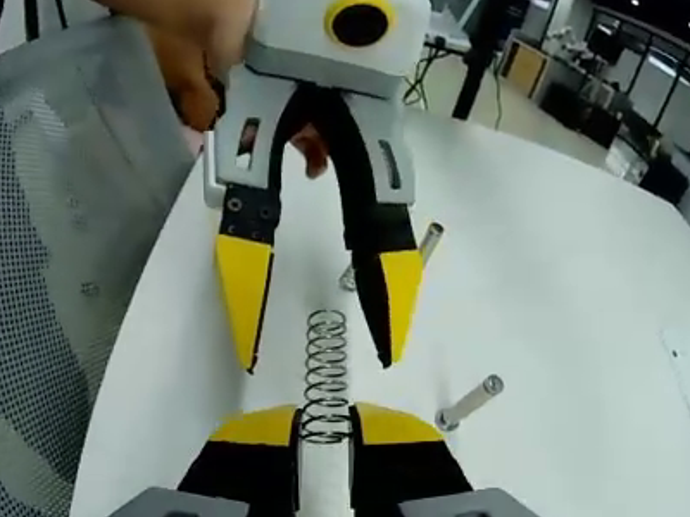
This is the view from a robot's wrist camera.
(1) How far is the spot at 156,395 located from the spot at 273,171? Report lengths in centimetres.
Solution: They're about 14.7 cm apart.
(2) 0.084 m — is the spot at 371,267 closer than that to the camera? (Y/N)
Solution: N
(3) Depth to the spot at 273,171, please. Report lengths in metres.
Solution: Maybe 0.146 m.
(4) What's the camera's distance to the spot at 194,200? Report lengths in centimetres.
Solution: Its depth is about 30.9 cm.
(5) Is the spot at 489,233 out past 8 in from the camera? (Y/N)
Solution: Y
